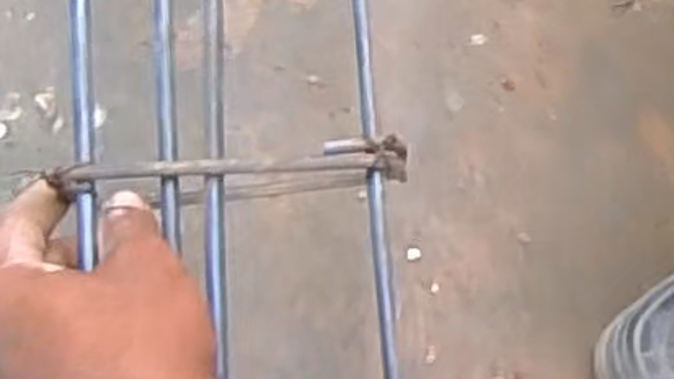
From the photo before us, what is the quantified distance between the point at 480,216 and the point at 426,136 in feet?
0.177

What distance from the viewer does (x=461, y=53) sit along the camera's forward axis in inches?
23.11

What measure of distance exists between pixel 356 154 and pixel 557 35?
7.83 inches

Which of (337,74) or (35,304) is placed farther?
(337,74)

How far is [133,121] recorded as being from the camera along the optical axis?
597 mm

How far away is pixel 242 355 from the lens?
58.3cm

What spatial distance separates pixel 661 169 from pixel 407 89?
15.0 centimetres

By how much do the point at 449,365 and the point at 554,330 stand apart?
0.059 meters

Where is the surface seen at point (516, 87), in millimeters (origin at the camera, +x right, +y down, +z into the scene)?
(101, -57, 579)

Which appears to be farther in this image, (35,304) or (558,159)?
(558,159)

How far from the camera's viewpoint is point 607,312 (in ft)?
1.823

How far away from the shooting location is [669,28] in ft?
1.892

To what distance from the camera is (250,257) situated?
58.5 cm

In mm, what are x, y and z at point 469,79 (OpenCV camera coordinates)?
(75, -62, 584)

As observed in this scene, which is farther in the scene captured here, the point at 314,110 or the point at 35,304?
the point at 314,110

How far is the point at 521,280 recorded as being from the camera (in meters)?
0.564

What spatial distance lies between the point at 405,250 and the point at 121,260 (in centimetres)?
21.2

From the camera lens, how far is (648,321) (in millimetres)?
516

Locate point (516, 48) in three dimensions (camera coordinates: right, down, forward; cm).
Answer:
(10.2, -8.0, 58.2)

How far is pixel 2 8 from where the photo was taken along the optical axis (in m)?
0.608

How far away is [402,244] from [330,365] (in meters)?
0.075
